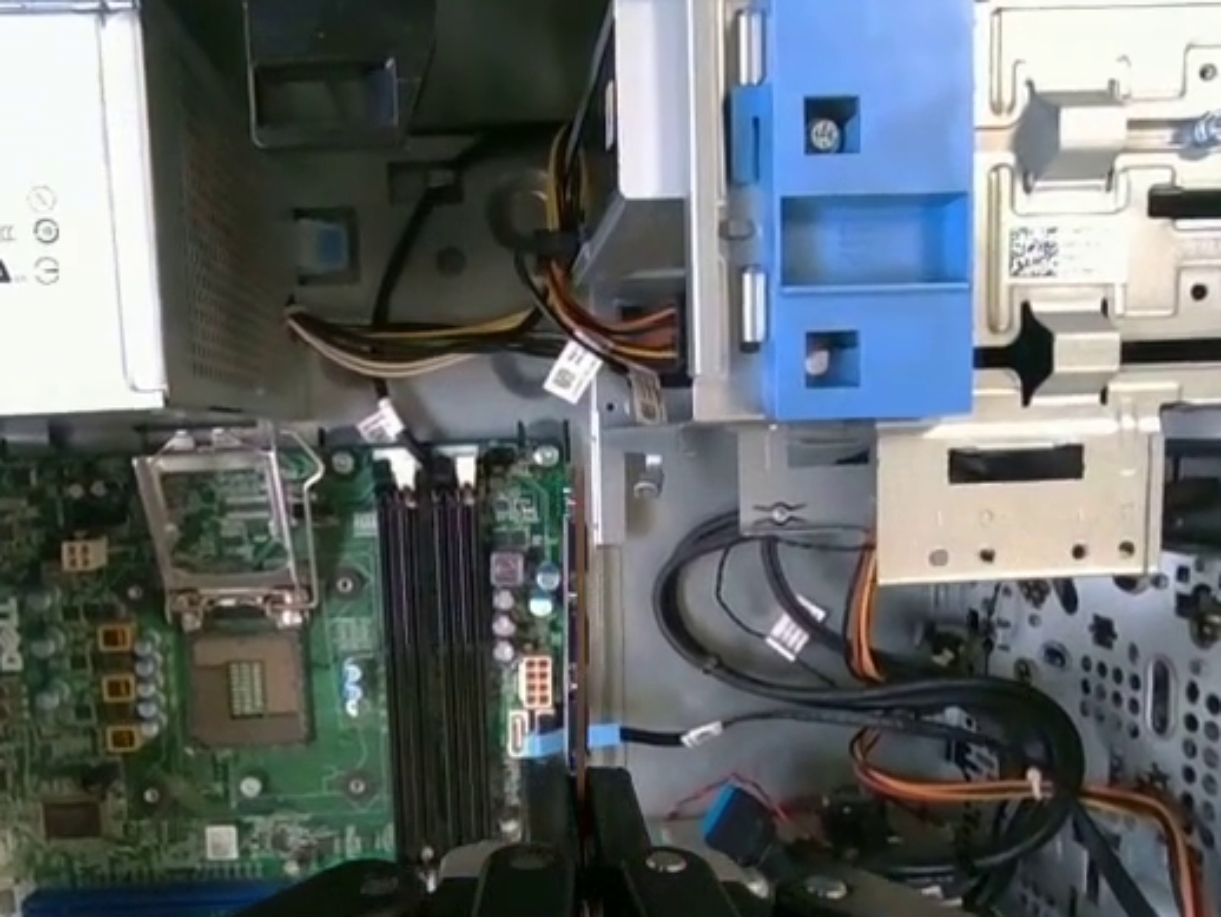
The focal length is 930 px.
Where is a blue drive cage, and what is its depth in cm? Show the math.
Position in the image: (854, 128)
Endpoints: (743, 196), (972, 196)
Size in the image = 972 - 743 = 229 px
Actual size ≈ 4.3 cm
Distance = focal length * actual size / size in the image = 930 * 4.3 / 229 = 17.5 cm
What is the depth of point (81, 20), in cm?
17.7
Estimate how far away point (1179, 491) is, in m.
0.22
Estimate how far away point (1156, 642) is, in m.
0.25
